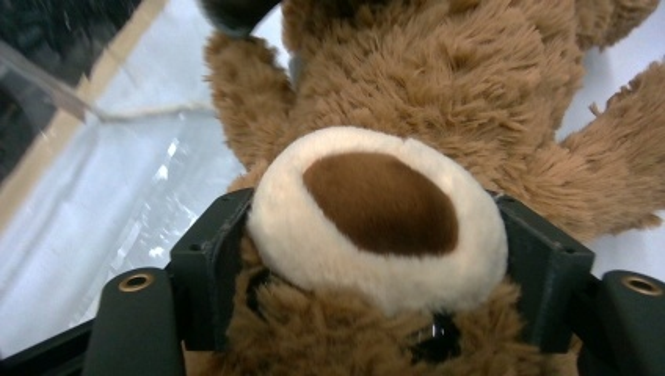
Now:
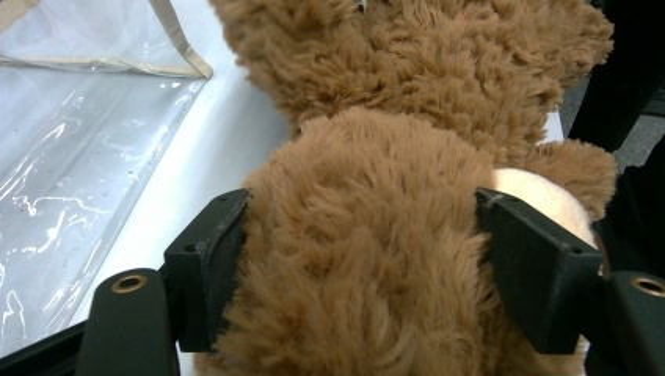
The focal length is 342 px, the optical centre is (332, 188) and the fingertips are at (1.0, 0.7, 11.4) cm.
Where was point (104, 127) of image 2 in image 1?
[200, 166]
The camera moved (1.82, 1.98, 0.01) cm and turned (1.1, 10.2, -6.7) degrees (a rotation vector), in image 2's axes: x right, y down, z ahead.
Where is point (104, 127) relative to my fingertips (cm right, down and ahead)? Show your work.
Match in image 1: (200, 166)
Lens distortion: small
Without the rotation = (200, 166) rotated by (-1.1, -10.2, 6.7) degrees = (128, 151)
Parallax in x = 128 - 104 = 24 px
Pixels from centre = 128 - 332 = -204 px
Depth = (focal length * move right - pixels from centre * move ahead) / parallax = (342 * 1.82 - (-204) * 0.01) / 24 = (622.44 - (-2.04)) / 24 = 624.48 / 24 = 26.0 cm
Right of the camera ≈ -17.6 cm
Down from the camera ≈ -4.7 cm
Offset = (right, down, depth) - fingertips = (-17.6, -4.7, 26.0) - (1.0, 0.7, 11.4) = (-18.6, -5.4, 14.6) cm
Between the fingers? no
